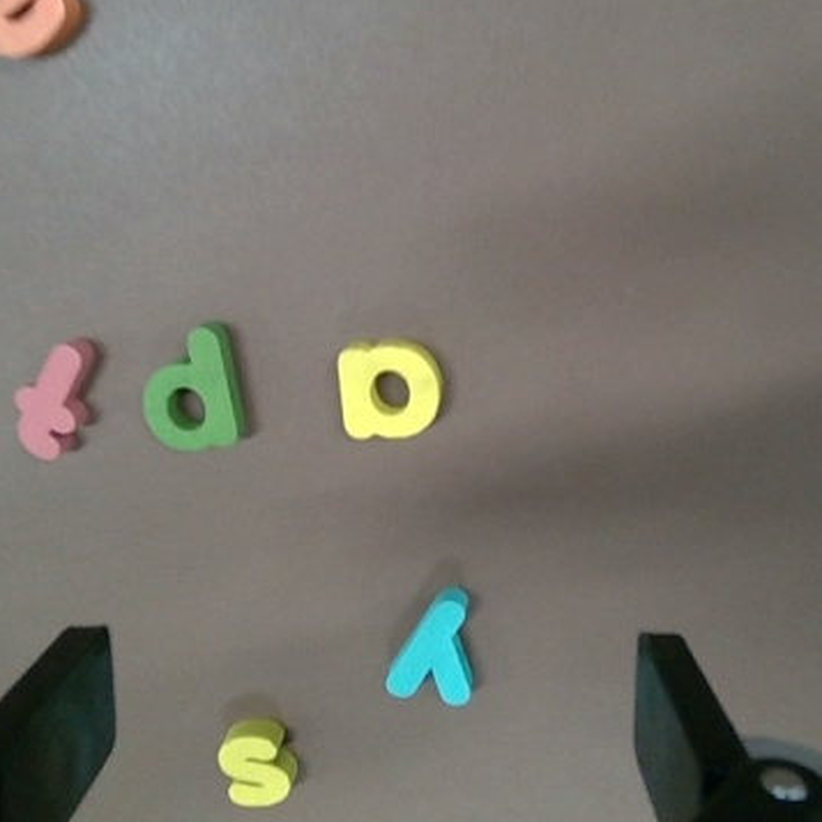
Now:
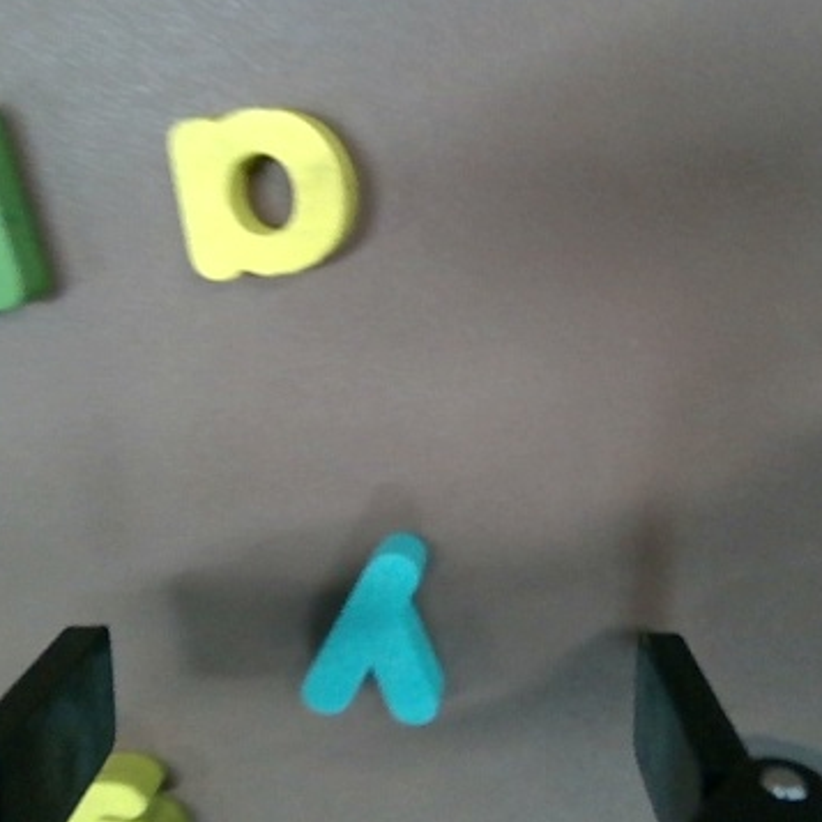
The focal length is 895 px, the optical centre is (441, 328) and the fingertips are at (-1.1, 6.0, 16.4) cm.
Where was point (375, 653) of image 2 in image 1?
[433, 661]
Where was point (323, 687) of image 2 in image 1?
[399, 681]
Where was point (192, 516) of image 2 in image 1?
[321, 573]
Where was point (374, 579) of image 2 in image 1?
[434, 616]
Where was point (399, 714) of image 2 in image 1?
[446, 699]
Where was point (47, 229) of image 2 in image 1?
[253, 398]
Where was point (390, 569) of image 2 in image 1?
[446, 610]
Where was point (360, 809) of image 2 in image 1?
[415, 759]
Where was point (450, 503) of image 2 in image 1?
[485, 570]
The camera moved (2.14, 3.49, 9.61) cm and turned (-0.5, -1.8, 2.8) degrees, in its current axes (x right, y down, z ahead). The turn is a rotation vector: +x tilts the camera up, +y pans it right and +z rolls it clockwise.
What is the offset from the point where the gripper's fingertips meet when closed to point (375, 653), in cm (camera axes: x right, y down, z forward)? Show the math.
In image 1: (433, 661)
Lens distortion: small
Without the rotation = (433, 661) rotated by (0.5, 1.8, -2.8) degrees = (477, 652)
Parallax in x = 477 - 375 = 102 px
Pixels from centre = 477 - 441 = 36 px
Depth = (focal length × move right - pixels from centre × move ahead) / parallax = (895 × 2.14 - 36 × 9.61) / 102 = (1915.3 - 345.96) / 102 = 1569.34 / 102 = 15.4 cm
Right of the camera = (x - centre x) × depth / focal length = (375 - 441) × 15.4 / 895 = -1.1 cm
Down from the camera = (y - centre y) × depth / focal length = (653 - 328) × 15.4 / 895 = 5.6 cm
Offset = (right, down, depth) - fingertips = (-1.1, 5.6, 15.4) - (-1.1, 6.0, 16.4) = (0.0, -0.4, -1.0) cm
Would closing now pinch that exact spot? yes
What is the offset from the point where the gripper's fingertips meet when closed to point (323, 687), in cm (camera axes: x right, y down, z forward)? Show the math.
In image 1: (399, 681)
Lens distortion: small
Without the rotation = (399, 681) rotated by (0.5, 1.8, -2.8) degrees = (444, 673)
Parallax in x = 444 - 323 = 121 px
Pixels from centre = 444 - 441 = 3 px
Depth = (focal length × move right - pixels from centre × move ahead) / parallax = (895 × 2.14 - 3 × 9.61) / 121 = (1915.3 - 28.83) / 121 = 1886.47 / 121 = 15.6 cm
Right of the camera = (x - centre x) × depth / focal length = (323 - 441) × 15.6 / 895 = -2.1 cm
Down from the camera = (y - centre y) × depth / focal length = (687 - 328) × 15.6 / 895 = 6.3 cm
Offset = (right, down, depth) - fingertips = (-2.1, 6.3, 15.6) - (-1.1, 6.0, 16.4) = (-1.0, 0.3, -0.8) cm
Would closing now pinch that exact spot? yes
